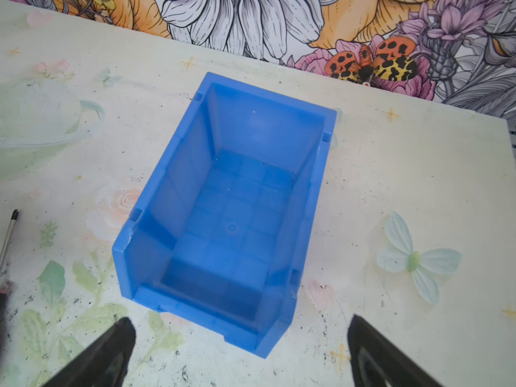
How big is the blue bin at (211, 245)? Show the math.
Real size: about 24.1 cm
Opposite edges: (187, 319), (284, 96)
Apparent size = sqrt((284 - 187)^2 + (319 - 96)^2) = 243 px
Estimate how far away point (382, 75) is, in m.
0.404
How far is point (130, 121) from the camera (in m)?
0.359
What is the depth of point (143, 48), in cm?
41.9
